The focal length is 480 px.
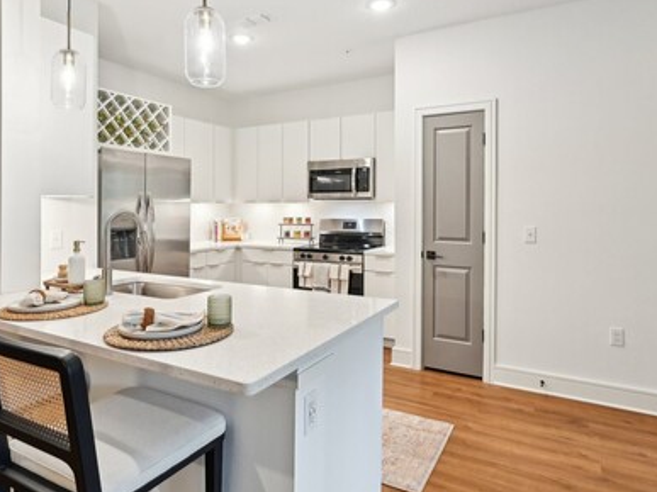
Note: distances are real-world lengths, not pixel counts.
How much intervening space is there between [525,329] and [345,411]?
2.29m

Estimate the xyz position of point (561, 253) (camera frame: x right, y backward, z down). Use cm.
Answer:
(159, -347, 4)

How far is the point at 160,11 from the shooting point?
10.6 ft

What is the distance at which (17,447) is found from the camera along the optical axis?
4.24ft

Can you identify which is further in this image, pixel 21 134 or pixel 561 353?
pixel 561 353

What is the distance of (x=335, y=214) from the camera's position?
5474 mm

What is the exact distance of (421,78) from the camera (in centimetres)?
382

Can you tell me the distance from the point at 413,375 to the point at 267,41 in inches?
117

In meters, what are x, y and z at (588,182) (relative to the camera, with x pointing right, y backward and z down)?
(1.73, -3.35, -0.44)

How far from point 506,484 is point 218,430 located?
5.36 ft

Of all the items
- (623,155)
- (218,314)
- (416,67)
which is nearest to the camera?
(218,314)

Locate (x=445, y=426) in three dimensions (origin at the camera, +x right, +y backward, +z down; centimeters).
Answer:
(68, -301, 106)

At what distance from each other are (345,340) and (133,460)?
2.61 feet

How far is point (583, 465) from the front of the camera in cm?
265

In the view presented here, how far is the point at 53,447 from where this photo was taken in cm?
111

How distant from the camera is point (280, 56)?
432 cm

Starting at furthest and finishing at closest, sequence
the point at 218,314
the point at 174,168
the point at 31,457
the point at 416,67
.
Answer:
the point at 174,168, the point at 416,67, the point at 218,314, the point at 31,457

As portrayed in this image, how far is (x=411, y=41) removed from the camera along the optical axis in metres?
3.82

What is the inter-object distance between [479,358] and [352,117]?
2.59m

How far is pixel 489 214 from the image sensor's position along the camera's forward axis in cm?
366

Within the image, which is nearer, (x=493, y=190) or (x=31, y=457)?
(x=31, y=457)

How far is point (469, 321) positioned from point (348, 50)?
251cm

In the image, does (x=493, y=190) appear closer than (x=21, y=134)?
No
